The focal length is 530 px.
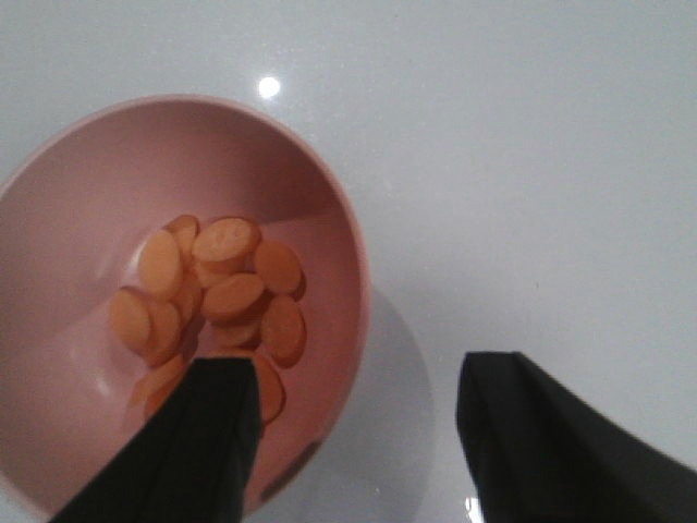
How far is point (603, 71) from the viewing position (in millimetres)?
235

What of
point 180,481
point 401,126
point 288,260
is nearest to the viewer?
point 180,481

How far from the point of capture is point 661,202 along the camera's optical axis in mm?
220

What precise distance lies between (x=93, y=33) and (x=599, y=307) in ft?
0.849

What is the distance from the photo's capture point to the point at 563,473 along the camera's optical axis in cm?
7.9

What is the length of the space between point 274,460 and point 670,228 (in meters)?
0.176

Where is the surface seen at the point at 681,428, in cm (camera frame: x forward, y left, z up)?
(20.0, -12.4, -6.7)

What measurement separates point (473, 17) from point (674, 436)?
0.192 meters

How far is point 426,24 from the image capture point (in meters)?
0.248

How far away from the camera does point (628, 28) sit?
0.239 m

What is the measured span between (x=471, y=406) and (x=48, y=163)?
16.7 centimetres

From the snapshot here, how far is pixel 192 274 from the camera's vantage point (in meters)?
0.218

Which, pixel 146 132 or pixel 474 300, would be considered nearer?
pixel 146 132

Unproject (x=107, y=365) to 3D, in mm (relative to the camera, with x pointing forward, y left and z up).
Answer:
(213, 94, -46)

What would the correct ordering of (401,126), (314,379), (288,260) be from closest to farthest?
(314,379) < (288,260) < (401,126)

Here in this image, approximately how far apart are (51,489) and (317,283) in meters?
0.108

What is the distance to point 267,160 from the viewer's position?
0.650 ft

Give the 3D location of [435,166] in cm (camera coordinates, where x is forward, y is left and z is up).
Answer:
(23.2, -3.9, 3.6)

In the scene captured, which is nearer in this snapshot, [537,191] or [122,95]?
[537,191]

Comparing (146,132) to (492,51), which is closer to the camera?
(146,132)

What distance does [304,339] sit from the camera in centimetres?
20.8

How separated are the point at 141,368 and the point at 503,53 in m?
0.204

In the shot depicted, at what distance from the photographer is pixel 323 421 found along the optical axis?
163 mm
